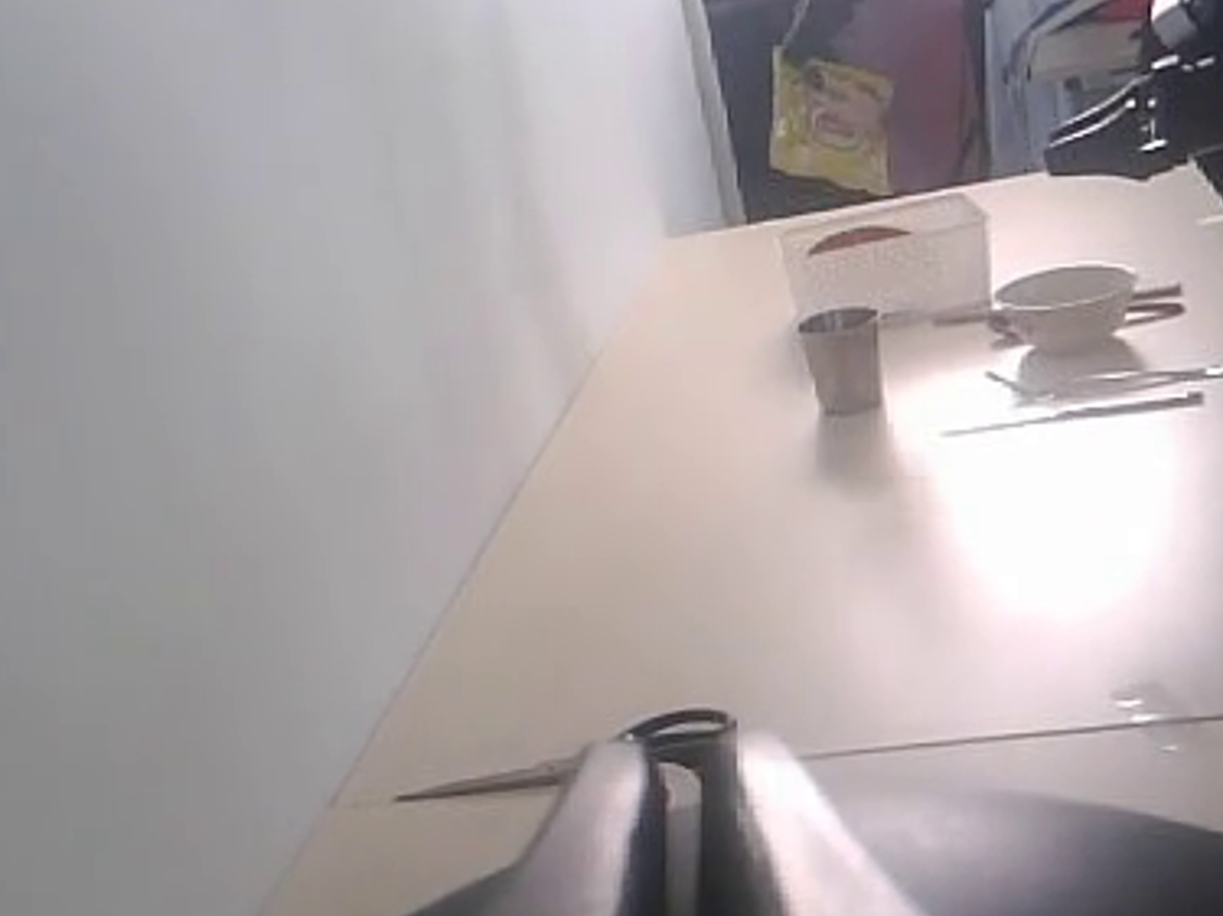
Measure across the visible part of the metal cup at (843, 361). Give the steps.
Physical size ≈ 8.1 cm
Edges: (836, 312), (851, 412)
Apparent size = √((851 - 836)² + (412 - 312)²) = 101 px
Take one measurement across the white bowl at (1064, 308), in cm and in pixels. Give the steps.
Physical size ≈ 10.4 cm
Edges: (996, 308), (1126, 308)
Apparent size = 1126 - 996 = 130 px
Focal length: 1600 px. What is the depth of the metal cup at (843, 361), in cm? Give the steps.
Distance = focal length × physical size / apparent size = 1600 × 8.1 / 101 = 128.3 cm
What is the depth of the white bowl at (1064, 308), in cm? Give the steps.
Distance = focal length × physical size / apparent size = 1600 × 10.4 / 130 = 128.0 cm
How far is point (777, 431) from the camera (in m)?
1.261
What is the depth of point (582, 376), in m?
1.390
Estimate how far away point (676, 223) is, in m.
1.809
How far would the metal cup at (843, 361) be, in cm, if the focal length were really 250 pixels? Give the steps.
Distance = focal length × physical size / apparent size = 250 × 8.1 / 101 = 20.0 cm
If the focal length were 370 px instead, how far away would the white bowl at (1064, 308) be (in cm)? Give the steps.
Distance = focal length × physical size / apparent size = 370 × 10.4 / 130 = 29.6 cm
